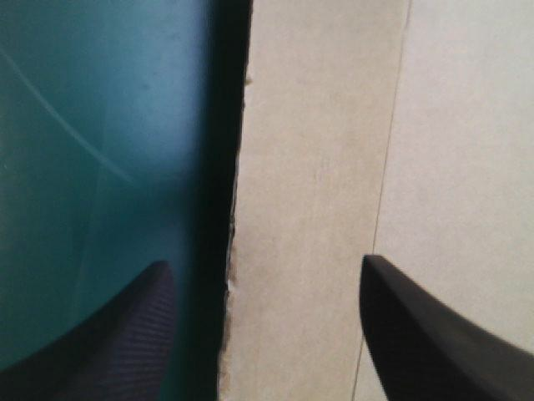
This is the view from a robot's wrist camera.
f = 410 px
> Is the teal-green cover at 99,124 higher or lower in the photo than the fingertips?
higher
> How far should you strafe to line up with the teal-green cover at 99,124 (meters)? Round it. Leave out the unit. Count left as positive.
0.07
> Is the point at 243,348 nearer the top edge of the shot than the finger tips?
no
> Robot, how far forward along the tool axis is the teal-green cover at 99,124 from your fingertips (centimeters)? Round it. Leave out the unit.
7
